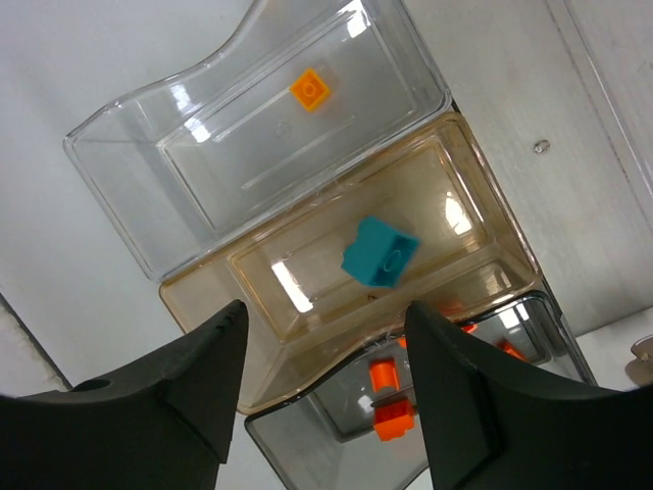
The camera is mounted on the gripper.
Between the point at (315, 277) and the point at (371, 39), the nearer to the camera turns out to be the point at (371, 39).
Relative to the camera, the point at (37, 184) is deeper than the point at (187, 281) by 7.3cm.
Measured from the camera, the point at (634, 314) is 22.1cm away.
From the viewpoint of this photo, the point at (595, 197) is 21.0cm away.
The distance between the lens and the point at (440, 433) is 10.5cm.
The 3D distance between the point at (595, 197) and the point at (315, 277) comes to 16.0cm.
